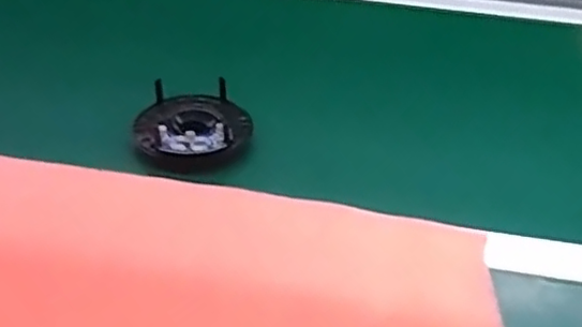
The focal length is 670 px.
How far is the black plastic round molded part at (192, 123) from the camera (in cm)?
59.1
